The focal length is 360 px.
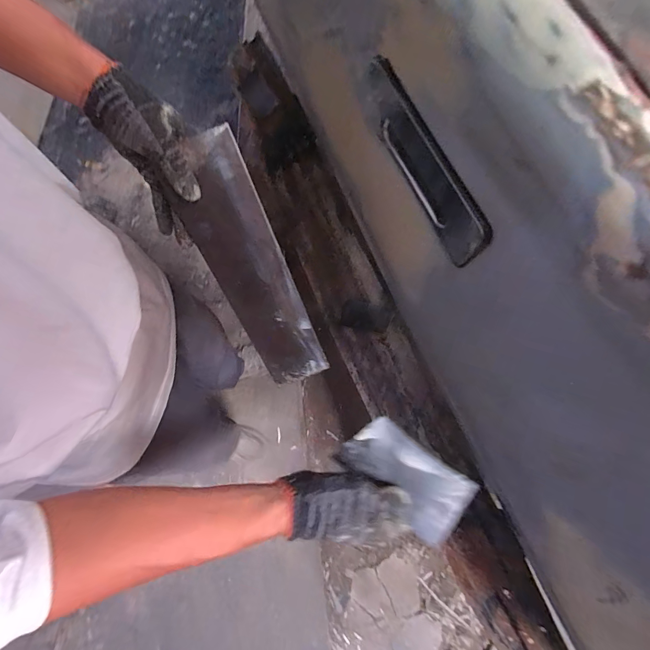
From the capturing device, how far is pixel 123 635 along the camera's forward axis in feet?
3.713

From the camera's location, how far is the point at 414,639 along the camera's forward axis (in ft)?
3.373

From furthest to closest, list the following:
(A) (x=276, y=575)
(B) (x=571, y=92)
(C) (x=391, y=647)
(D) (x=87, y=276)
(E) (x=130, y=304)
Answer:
(A) (x=276, y=575) > (C) (x=391, y=647) > (E) (x=130, y=304) > (D) (x=87, y=276) > (B) (x=571, y=92)

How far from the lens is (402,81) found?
333mm

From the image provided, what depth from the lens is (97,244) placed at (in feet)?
1.123

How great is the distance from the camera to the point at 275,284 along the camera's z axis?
0.471 m

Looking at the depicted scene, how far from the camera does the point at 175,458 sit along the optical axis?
1.894 ft

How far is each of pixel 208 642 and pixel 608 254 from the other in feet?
4.812

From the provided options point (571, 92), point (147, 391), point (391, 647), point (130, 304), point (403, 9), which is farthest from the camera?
point (391, 647)

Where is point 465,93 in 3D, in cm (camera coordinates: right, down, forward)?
(10.2, -16.8, 26.2)

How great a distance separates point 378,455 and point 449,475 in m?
0.073

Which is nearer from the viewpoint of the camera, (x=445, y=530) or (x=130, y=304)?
(x=445, y=530)

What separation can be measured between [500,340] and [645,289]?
199 mm

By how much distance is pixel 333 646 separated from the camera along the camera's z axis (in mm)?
1054

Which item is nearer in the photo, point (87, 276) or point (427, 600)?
point (87, 276)

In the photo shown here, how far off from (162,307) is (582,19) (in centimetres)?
49.6

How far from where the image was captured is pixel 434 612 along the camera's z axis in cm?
105.4

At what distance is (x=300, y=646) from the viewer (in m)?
1.073

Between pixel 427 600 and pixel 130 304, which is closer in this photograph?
pixel 130 304

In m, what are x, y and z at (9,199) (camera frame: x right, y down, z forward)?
(-0.226, -0.090, 0.257)

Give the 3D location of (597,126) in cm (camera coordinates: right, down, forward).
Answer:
(13.8, -10.1, 18.2)

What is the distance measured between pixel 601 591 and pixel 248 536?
0.341 meters

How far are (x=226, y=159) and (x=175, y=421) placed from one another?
44.7 centimetres
